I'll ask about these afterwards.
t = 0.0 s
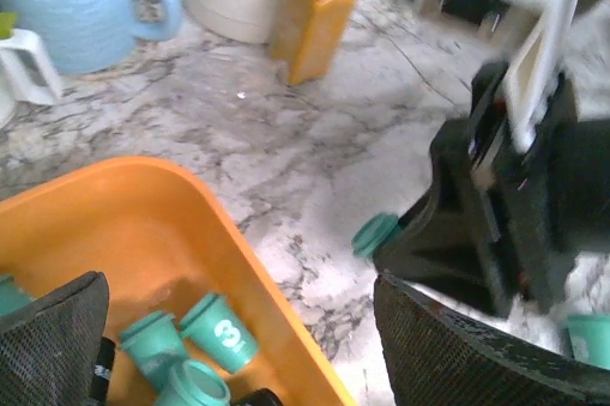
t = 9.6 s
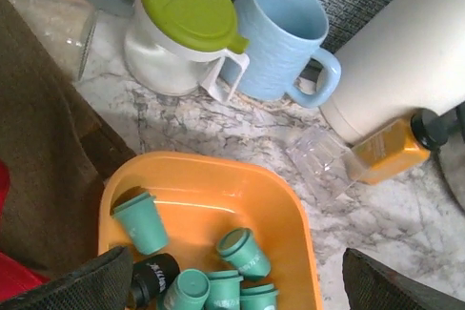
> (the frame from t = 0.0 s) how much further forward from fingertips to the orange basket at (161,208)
approx. 11.9 centimeters
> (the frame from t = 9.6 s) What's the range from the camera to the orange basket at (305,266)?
approx. 29.7 centimeters
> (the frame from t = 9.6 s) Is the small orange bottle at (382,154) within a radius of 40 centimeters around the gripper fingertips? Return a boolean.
true
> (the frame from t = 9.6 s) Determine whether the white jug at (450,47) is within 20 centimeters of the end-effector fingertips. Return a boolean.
false
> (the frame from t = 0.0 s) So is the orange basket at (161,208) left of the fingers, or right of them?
left
